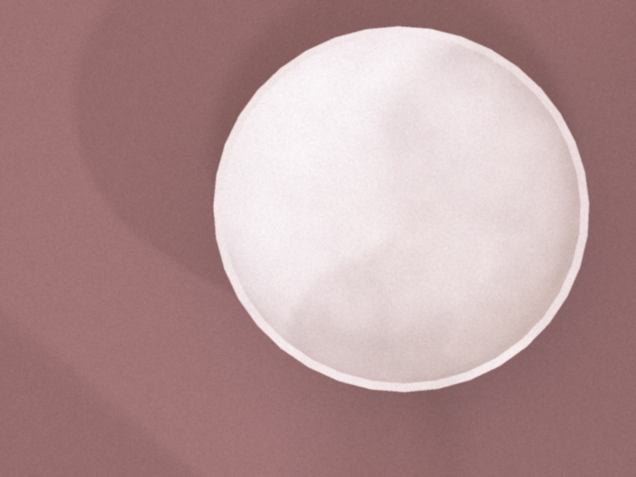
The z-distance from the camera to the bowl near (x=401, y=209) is 696 millimetres.
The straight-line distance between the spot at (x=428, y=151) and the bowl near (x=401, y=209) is 25 millimetres.
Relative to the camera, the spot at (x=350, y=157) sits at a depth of 701 millimetres.
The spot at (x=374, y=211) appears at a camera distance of 696 millimetres.
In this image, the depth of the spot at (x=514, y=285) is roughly 682 millimetres.
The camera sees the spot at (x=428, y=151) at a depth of 701 millimetres.
